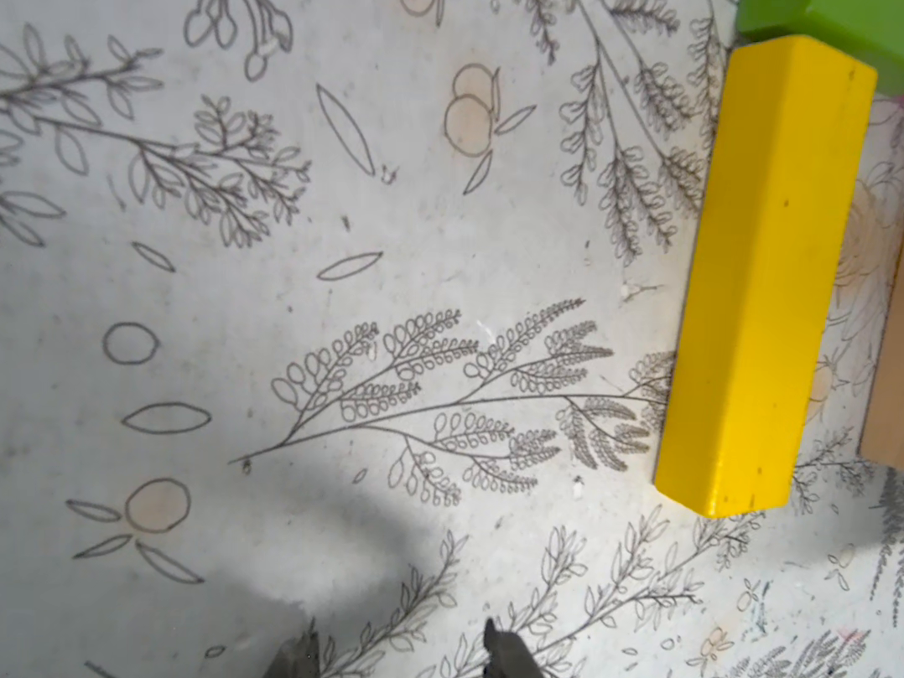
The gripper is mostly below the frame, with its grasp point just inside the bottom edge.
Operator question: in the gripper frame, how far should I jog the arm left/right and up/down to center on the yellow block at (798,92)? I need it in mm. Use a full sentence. To center the yellow block at (798,92) on the tool axis, the gripper moves 78 mm right and 78 mm up.
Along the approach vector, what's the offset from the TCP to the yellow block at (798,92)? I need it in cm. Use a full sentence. Along where the gripper points, the separation between its tips and the yellow block at (798,92) is 5.3 cm.
